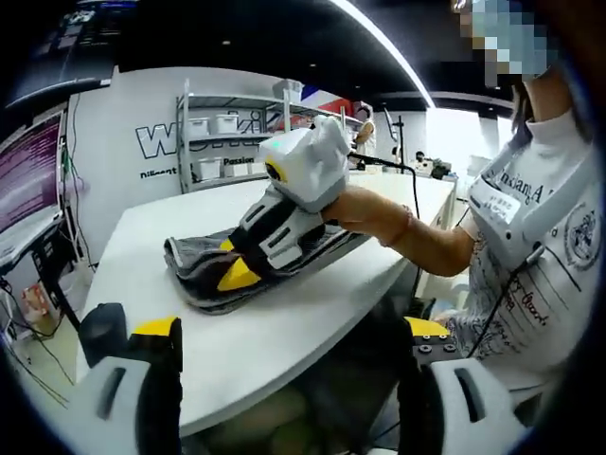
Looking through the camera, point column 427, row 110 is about 427 centimetres away.
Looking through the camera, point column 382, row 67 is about 278 centimetres away.
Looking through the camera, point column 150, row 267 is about 27 centimetres away.
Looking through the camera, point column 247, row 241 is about 22 centimetres away.
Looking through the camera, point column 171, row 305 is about 19 centimetres away.
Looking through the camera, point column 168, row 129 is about 207 centimetres away.
